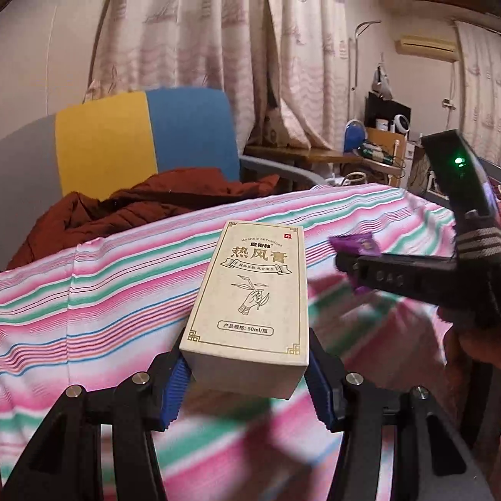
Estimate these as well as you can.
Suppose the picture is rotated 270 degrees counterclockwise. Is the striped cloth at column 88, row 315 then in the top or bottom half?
top
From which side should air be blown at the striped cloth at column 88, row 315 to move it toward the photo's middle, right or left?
left
